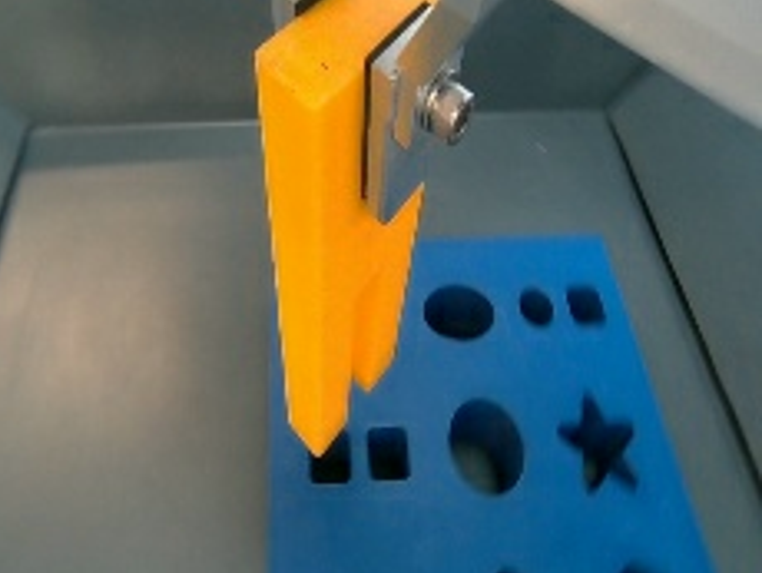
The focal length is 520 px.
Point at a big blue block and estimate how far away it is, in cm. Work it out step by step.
Location: (508, 505)
Edges: (273, 462), (674, 462)
Size in the image = 674 - 273 = 401 px
True size: about 22.6 cm
Depth = focal length * true size / size in the image = 520 * 22.6 / 401 = 29.3 cm
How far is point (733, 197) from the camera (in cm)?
37.7
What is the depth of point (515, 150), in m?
0.47
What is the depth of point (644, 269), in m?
0.41
